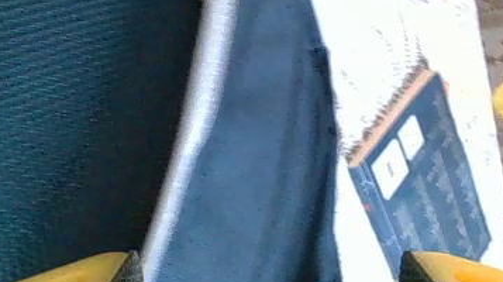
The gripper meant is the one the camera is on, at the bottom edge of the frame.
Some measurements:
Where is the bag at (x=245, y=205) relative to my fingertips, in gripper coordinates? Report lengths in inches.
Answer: Left by 0.3in; down by 1.4in; forward by 2.5in
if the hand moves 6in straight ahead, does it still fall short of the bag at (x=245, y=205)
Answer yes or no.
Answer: No
